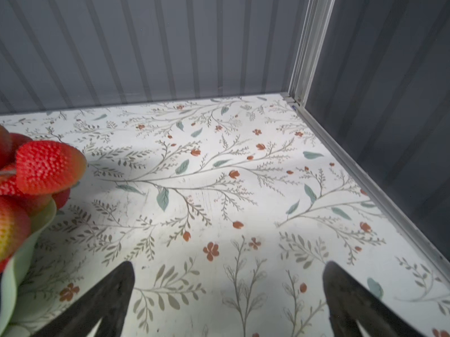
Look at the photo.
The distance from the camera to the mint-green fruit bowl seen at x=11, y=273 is five inches.
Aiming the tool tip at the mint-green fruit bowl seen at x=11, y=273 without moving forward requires five inches left and one inch down.
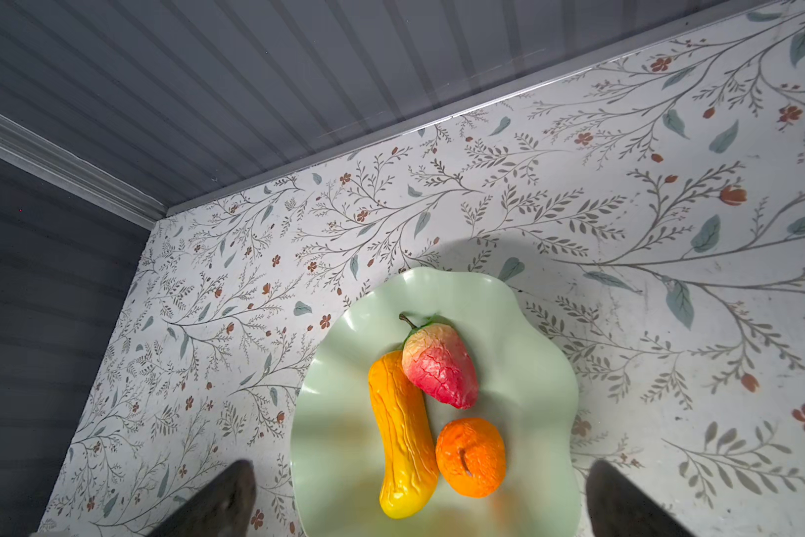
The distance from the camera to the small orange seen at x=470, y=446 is nine inches.
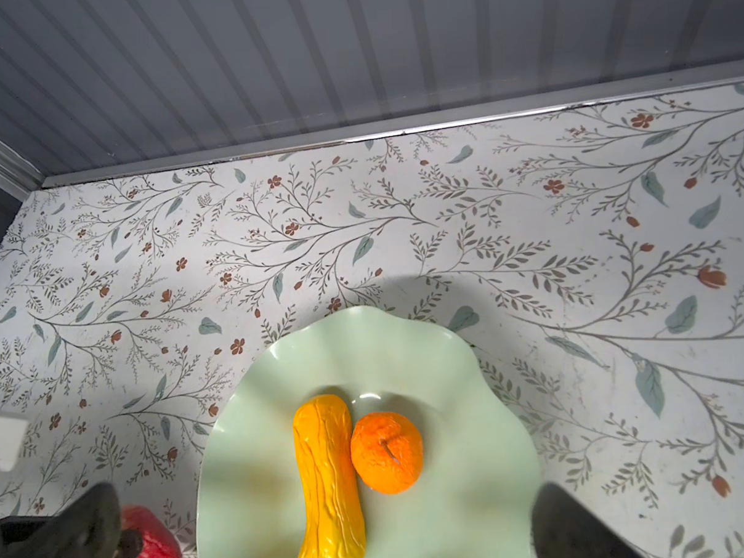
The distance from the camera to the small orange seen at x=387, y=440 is eleven inches.
